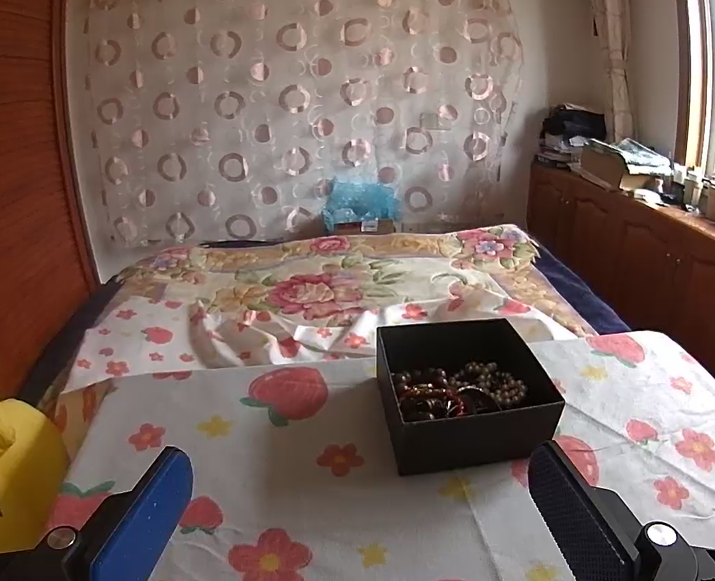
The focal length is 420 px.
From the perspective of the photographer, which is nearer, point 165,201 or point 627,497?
point 627,497

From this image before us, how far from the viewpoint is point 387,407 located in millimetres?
337

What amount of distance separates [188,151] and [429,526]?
2.070 meters

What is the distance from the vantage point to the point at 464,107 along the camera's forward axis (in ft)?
6.480

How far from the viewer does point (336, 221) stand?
2.065 metres

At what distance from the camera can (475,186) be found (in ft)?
7.086

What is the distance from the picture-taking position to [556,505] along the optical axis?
0.083 m

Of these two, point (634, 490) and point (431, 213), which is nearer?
point (634, 490)

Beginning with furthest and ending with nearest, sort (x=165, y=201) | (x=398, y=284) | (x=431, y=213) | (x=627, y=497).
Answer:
(x=431, y=213) > (x=165, y=201) > (x=398, y=284) > (x=627, y=497)

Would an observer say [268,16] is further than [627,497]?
Yes

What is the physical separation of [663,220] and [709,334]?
46.4 centimetres

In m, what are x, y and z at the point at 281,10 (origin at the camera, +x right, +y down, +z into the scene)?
(-0.362, -1.361, 1.679)

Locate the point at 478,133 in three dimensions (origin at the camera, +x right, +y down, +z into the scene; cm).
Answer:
(62.5, -83.3, 203.5)

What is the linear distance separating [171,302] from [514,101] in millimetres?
1938

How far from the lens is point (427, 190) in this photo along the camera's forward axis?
2154 millimetres

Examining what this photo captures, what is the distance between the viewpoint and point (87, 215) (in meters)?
1.922

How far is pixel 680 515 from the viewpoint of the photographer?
0.718ft

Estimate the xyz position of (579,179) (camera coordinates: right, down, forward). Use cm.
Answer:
(106.0, -55.7, 177.7)

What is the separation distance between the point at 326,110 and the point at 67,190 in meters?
1.303

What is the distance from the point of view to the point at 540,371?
12.36 inches

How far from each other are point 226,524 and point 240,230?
6.558 ft

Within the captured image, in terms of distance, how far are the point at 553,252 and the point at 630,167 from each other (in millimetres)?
710

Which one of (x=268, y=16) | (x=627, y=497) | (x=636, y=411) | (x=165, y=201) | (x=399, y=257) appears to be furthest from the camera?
(x=165, y=201)
